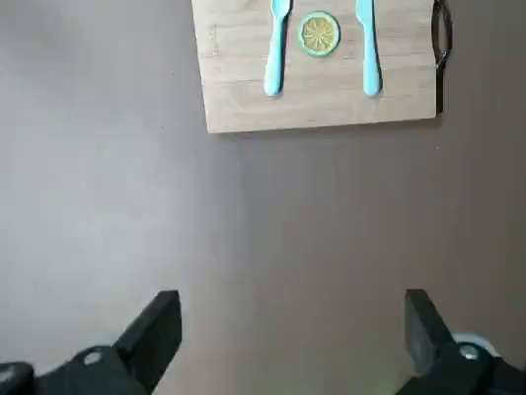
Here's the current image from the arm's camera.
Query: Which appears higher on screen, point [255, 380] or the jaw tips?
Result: In the image, the jaw tips appear higher than point [255, 380].
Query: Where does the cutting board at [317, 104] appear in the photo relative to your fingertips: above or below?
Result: The cutting board at [317, 104] appears above the fingertips in the photo.
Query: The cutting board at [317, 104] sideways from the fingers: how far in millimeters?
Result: Close to 7 mm to the right.
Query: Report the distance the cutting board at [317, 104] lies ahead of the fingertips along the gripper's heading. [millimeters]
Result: The cutting board at [317, 104] is 409 mm ahead.
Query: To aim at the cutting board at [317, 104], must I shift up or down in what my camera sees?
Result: I'd say up.
